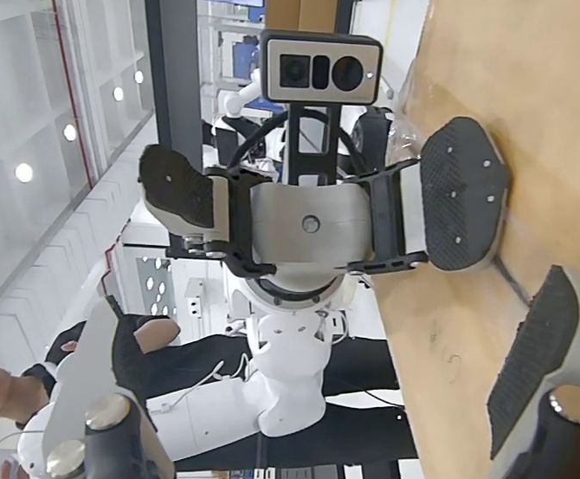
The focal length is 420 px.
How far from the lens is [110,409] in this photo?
3.24 inches

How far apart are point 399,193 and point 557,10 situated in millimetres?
94

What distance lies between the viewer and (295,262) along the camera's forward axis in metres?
0.20

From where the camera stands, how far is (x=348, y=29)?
2.462ft

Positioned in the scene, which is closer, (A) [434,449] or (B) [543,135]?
(B) [543,135]

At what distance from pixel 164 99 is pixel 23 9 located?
16.887 feet

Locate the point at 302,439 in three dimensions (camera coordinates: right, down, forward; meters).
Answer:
(0.025, 0.456, 0.934)

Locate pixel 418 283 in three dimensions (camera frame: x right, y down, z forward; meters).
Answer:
(0.072, 0.028, 0.234)

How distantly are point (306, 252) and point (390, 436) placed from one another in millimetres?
929

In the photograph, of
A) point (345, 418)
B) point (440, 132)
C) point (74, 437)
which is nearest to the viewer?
point (74, 437)

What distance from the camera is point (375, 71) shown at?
0.23 metres

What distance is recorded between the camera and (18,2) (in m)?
4.63

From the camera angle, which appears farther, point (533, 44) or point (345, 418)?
point (345, 418)

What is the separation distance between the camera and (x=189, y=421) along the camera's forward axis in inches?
22.10

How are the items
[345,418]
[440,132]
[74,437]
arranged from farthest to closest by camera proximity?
1. [345,418]
2. [440,132]
3. [74,437]

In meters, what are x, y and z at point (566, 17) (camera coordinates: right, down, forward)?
(0.083, -0.067, 0.116)

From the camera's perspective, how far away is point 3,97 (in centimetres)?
462.0

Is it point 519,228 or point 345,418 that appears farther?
point 345,418

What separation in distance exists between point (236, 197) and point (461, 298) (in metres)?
0.11

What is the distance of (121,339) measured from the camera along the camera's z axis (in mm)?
105

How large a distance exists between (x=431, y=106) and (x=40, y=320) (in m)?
5.01

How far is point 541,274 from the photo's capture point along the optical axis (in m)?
0.13

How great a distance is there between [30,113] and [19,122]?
0.658 feet
